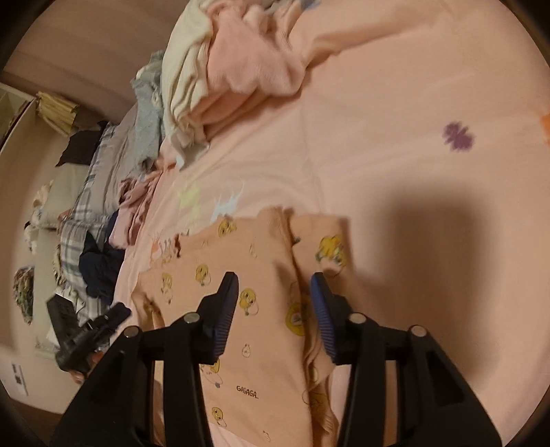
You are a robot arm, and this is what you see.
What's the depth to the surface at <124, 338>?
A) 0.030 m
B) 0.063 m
B
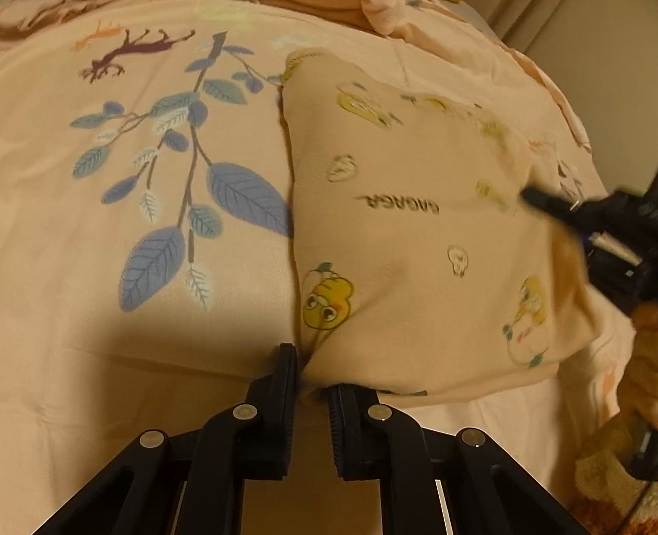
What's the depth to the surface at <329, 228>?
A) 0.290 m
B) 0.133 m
B
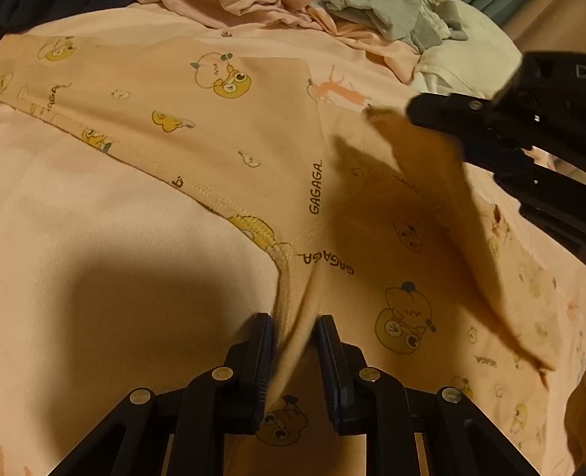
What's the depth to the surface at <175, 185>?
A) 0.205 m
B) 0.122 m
B
